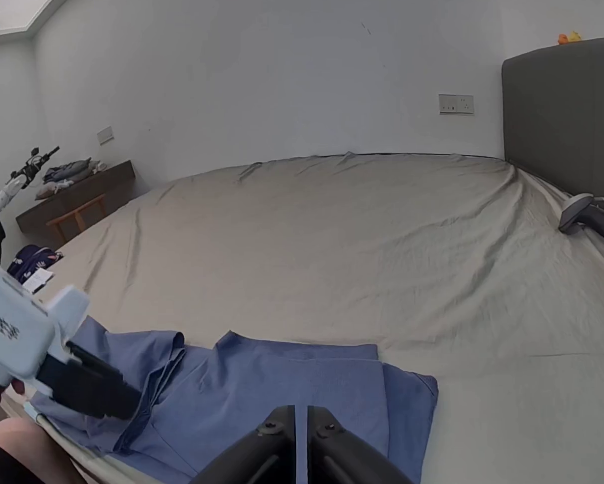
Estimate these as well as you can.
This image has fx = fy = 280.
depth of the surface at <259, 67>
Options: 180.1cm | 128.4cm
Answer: 128.4cm
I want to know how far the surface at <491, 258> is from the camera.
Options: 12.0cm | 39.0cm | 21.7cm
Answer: 39.0cm
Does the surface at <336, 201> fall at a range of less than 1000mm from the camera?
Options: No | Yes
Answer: Yes
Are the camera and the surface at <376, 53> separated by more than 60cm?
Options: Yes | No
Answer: Yes
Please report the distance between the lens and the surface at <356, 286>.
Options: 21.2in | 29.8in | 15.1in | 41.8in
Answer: 15.1in
